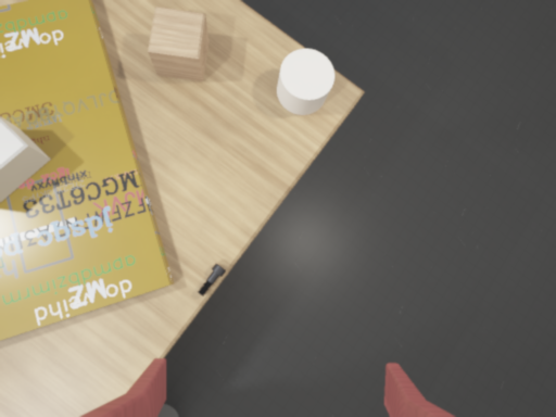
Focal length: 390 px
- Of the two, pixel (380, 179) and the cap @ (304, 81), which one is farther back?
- pixel (380, 179)
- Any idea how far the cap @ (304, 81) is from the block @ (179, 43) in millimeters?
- 89 mm
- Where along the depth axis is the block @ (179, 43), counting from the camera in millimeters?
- 261 mm
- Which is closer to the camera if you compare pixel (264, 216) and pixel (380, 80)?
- pixel (264, 216)
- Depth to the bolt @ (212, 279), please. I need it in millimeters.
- 263 mm
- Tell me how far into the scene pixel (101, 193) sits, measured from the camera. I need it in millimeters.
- 261 mm
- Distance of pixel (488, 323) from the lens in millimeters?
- 1021 mm
